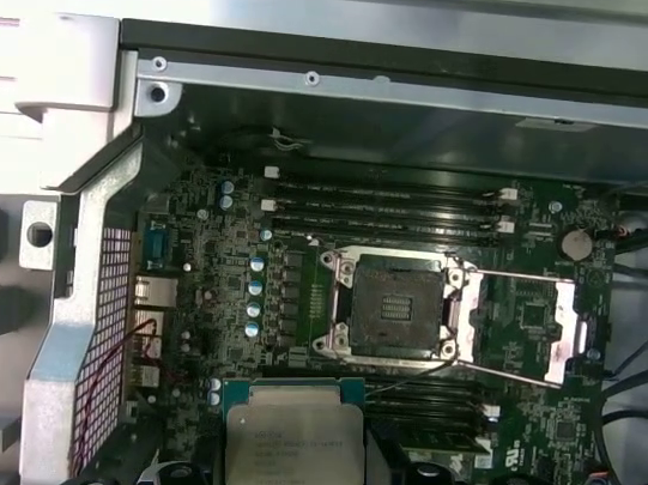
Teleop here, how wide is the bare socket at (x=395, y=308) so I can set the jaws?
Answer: The bare socket at (x=395, y=308): about 0.068 meters.
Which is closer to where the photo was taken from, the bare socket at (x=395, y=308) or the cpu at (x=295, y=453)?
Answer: Closer: the cpu
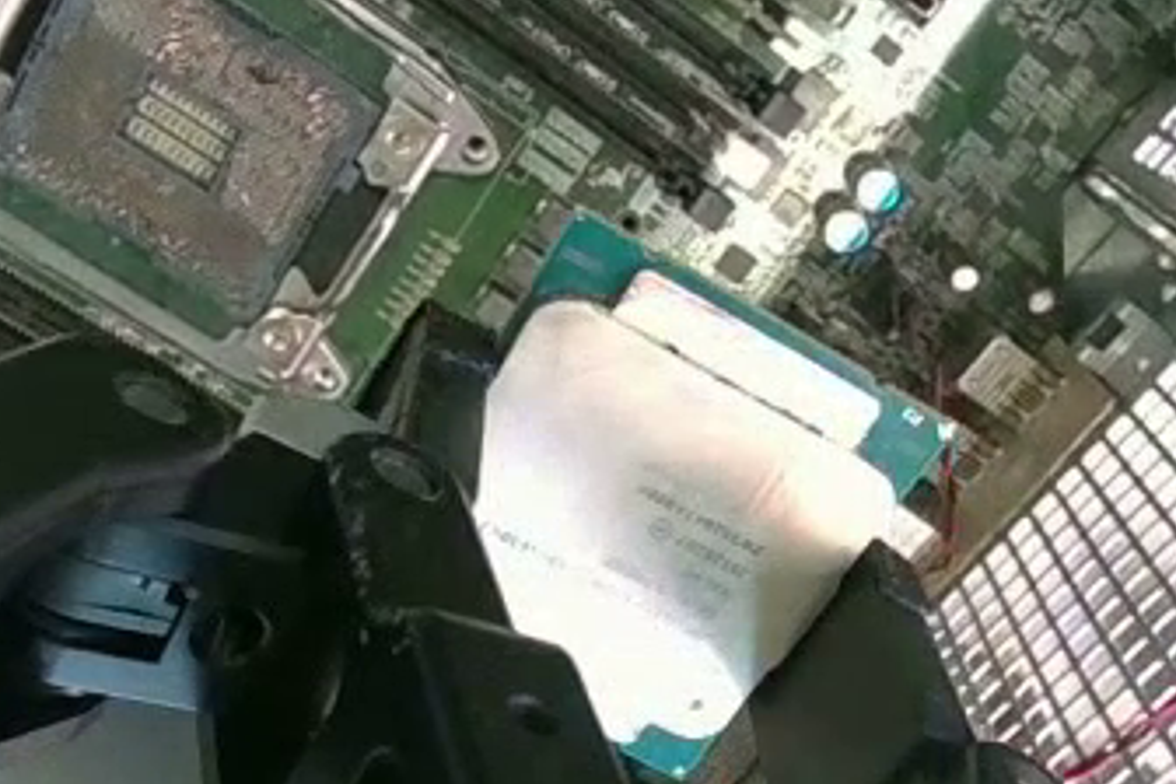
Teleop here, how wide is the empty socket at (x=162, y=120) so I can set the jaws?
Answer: The empty socket at (x=162, y=120): about 0.058 meters.
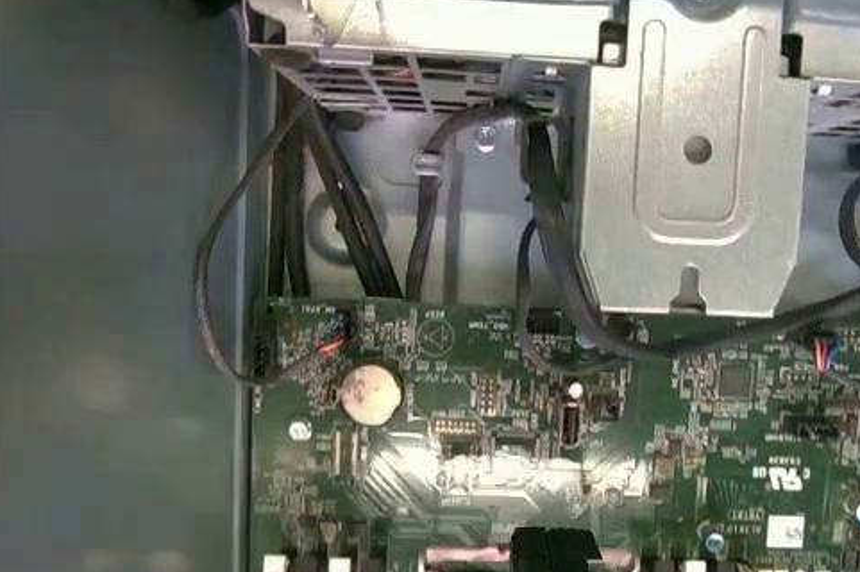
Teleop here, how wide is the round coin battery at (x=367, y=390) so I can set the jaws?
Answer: The round coin battery at (x=367, y=390): about 0.021 meters.
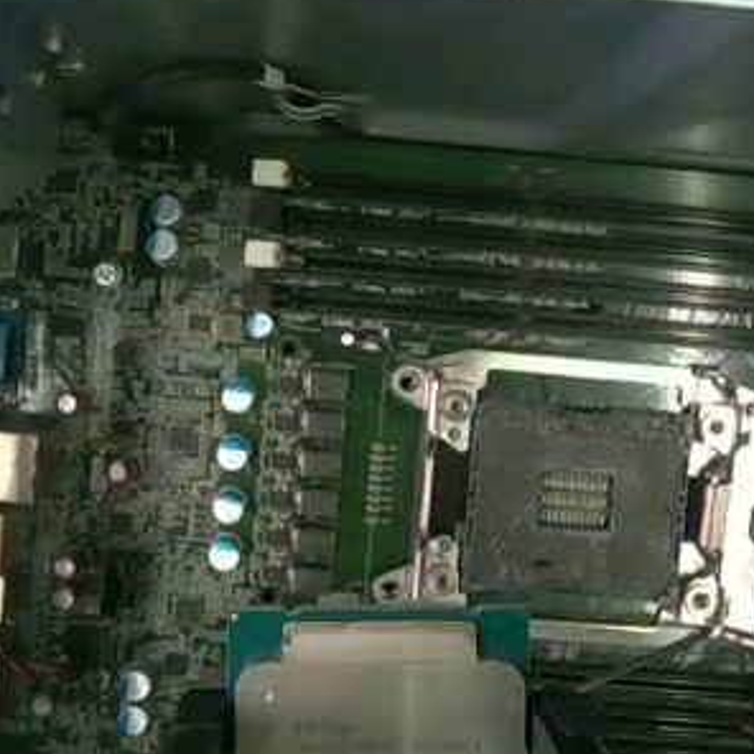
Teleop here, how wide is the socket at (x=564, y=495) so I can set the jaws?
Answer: The socket at (x=564, y=495): about 0.058 meters.
